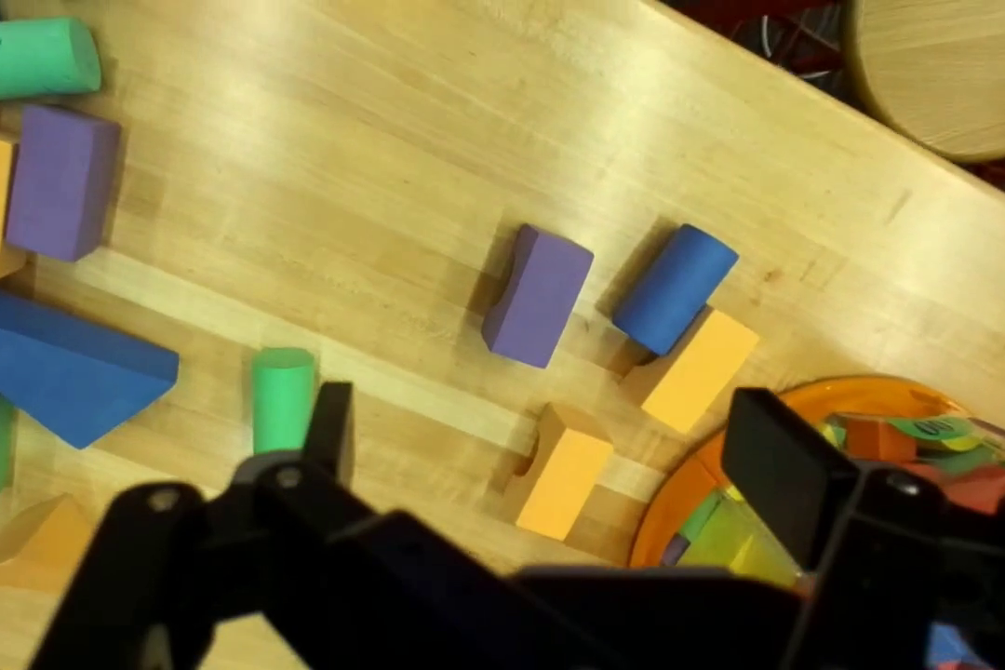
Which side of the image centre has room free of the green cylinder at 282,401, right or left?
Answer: Right
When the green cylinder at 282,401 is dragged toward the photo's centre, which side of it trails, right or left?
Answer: Left
